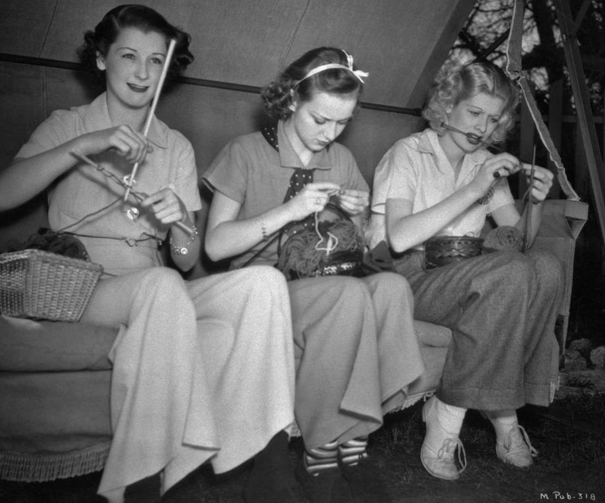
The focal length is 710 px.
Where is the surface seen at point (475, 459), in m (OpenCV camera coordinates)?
(0.59, 0.71, 2.41)

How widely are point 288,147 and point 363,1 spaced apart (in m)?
0.98

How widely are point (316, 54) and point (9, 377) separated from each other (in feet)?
4.58

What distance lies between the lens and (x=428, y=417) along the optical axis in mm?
2323

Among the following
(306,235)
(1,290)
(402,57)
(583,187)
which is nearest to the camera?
(1,290)

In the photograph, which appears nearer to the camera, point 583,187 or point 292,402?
point 292,402

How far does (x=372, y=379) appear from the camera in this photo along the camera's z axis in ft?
6.37

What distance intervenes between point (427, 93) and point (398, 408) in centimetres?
171

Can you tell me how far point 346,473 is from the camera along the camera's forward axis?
201 centimetres

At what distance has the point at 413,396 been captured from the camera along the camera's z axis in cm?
226

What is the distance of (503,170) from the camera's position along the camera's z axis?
8.09 feet

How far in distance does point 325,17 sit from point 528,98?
3.11 ft

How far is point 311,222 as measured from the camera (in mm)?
2310

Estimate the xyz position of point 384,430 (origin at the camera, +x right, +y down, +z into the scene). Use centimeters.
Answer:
(32, 70, 277)

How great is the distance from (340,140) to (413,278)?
3.08 ft

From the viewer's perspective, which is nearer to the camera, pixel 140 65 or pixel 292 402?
pixel 292 402

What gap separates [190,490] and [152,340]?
56 cm

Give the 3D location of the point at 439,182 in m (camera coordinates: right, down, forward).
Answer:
(0.53, -0.26, 2.71)

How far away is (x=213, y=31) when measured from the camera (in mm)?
2866

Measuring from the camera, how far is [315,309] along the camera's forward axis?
2009 millimetres

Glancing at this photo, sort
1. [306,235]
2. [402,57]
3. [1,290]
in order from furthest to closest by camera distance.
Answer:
[402,57]
[306,235]
[1,290]

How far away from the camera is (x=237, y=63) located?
295 cm
